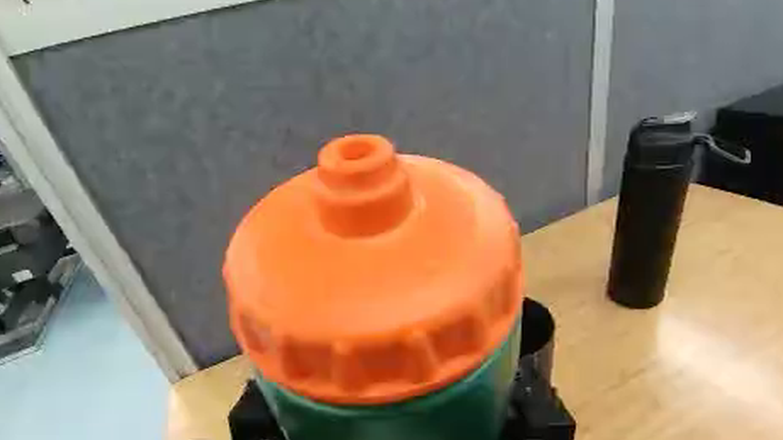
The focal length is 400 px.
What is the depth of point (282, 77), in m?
0.537
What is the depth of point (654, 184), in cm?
48.1
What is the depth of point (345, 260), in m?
0.078
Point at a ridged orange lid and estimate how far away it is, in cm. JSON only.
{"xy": [372, 272], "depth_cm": 7.7}
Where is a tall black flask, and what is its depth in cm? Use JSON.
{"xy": [659, 162], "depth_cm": 46.8}
